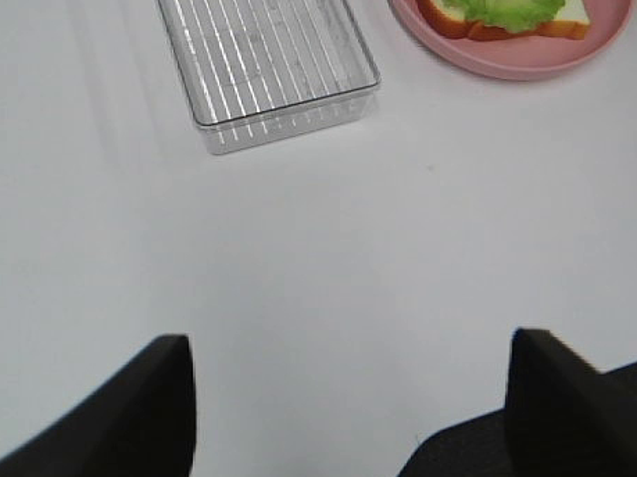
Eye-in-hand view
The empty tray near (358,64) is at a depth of 50.4 cm.
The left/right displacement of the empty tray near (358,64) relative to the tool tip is 1.3 cm right.
